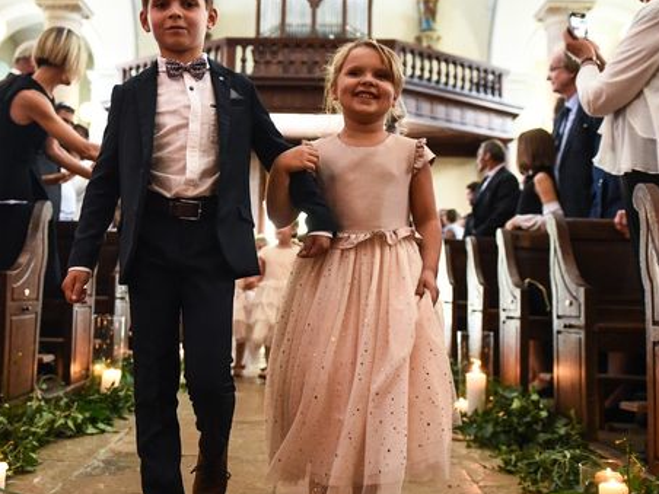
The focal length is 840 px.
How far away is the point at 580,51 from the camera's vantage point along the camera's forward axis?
3407 mm

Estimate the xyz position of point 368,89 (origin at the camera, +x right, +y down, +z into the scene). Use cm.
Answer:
(12, -47, 253)

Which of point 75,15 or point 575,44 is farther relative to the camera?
point 75,15

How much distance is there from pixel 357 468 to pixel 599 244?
8.05ft

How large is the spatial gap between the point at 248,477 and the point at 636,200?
1759 mm

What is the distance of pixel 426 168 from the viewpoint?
259 centimetres

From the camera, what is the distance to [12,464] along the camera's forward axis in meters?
3.15

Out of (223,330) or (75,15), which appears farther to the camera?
(75,15)

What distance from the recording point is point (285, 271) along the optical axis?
7.05 meters

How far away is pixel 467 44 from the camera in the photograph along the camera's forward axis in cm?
1768

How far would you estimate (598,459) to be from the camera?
10.9ft

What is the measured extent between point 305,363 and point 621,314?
2.34 m

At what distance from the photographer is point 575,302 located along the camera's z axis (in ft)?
12.7

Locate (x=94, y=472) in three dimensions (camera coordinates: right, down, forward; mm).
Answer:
(-908, 871, 3240)

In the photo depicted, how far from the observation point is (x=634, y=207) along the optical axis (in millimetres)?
3172

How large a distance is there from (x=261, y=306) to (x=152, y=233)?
442cm

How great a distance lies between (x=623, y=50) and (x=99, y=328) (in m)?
3.45

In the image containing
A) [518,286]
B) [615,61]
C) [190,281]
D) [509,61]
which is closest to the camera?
[190,281]

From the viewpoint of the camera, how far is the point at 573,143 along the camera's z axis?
457cm

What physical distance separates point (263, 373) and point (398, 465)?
4.50m

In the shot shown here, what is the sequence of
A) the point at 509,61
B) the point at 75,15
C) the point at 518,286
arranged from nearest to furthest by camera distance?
1. the point at 518,286
2. the point at 75,15
3. the point at 509,61

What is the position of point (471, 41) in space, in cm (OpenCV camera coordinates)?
(298, -431, 1768)

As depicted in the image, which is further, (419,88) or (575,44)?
(419,88)
